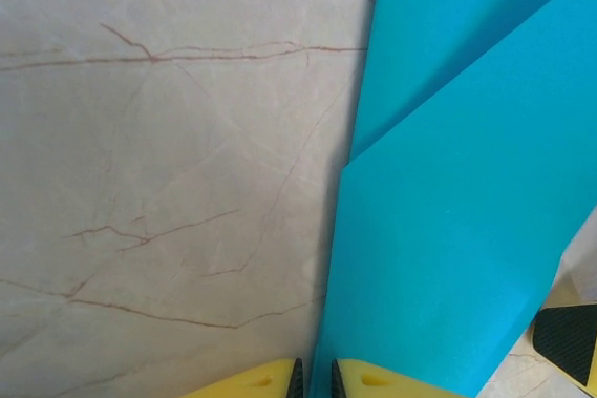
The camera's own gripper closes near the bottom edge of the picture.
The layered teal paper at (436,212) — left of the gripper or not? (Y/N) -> N.
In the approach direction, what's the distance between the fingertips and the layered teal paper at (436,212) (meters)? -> 0.018
